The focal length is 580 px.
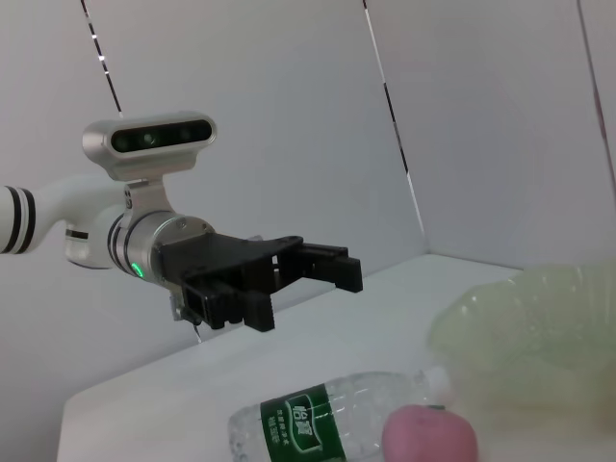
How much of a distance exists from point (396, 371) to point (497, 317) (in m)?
0.12

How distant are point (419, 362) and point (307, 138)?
1.406ft

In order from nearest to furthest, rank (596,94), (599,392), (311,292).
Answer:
(599,392), (596,94), (311,292)

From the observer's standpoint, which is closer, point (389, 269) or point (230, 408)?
point (230, 408)

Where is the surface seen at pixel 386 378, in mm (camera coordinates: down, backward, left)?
(116, -463, -57)

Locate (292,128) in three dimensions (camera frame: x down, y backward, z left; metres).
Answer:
(-0.159, -0.891, 0.034)

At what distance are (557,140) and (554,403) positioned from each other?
0.31 meters

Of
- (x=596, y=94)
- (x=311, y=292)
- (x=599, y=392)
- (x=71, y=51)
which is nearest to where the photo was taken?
(x=599, y=392)

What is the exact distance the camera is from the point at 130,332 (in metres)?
0.86

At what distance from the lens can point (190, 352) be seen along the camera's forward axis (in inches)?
33.16

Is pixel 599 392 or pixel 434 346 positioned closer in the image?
pixel 599 392

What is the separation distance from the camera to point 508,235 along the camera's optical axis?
0.77m

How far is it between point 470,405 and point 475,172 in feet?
1.27

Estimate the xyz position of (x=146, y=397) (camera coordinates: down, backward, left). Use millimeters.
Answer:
(203, -723, 206)

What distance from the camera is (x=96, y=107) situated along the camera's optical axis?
80.3 cm

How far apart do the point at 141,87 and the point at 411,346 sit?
1.672ft

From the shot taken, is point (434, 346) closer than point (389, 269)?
Yes

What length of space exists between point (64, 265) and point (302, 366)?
0.38 meters

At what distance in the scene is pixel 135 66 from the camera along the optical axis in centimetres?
81.1

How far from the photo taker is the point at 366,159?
934 mm

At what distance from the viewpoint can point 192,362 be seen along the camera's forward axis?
0.80 m

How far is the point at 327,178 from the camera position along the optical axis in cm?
91.9

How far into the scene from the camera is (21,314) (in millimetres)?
811
